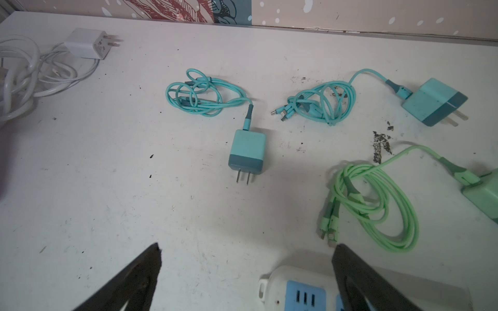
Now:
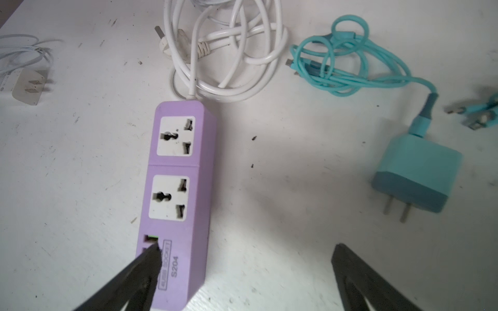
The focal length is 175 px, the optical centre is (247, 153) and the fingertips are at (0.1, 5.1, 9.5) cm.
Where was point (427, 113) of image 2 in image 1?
[249, 116]
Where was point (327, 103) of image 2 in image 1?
[202, 122]
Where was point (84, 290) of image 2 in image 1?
out of view
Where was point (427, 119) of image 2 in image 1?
[248, 119]
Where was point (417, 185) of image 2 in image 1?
[246, 158]
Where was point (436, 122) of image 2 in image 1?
[267, 121]
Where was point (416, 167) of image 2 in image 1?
[244, 147]
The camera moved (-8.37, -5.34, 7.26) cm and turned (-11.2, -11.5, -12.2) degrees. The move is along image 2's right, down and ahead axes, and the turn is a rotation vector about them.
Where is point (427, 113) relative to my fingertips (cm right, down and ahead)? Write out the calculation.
Match in image 1: (249, 116)
Lens distortion: small
Corrected for the turn = (249, 116) rotated by (11.2, 11.5, 12.2) degrees = (298, 82)
Disparity in x = 298 − 427 = -129 px
Pixels from centre = 298 − 247 = 51 px
Depth = (focal length × move right − pixels from centre × move ahead) / disparity = (175 × (-8.37) − 51 × 7.26) / (-129) = (-1464.75 − 370.26) / (-129) = -1835.01 / (-129) = 14.2 cm
Right of the camera ≈ 14.7 cm
Down from the camera ≈ -3.1 cm
From the fingertips = (right, down, depth) − fingertips = (14.7, -3.1, 14.2) − (0.1, 5.1, 9.5) = (14.6, -8.2, 4.7) cm
Between the fingers? no
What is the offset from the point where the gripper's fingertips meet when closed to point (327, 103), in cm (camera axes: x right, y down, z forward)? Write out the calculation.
Match in image 1: (202, 122)
Lens distortion: small
Corrected for the turn = (202, 122) rotated by (11.2, 11.5, 12.2) degrees = (248, 81)
Disparity in x = 248 − 327 = -79 px
Pixels from centre = 248 − 247 = 1 px
Depth = (focal length × move right − pixels from centre × move ahead) / disparity = (175 × (-8.37) − 1 × 7.26) / (-79) = (-1464.75 − 7.26) / (-79) = -1472.01 / (-79) = 18.6 cm
Right of the camera ≈ 8.5 cm
Down from the camera ≈ -5.0 cm
From the fingertips = (right, down, depth) − fingertips = (8.5, -5.0, 18.6) − (0.1, 5.1, 9.5) = (8.4, -10.1, 9.1) cm
Between the fingers? no
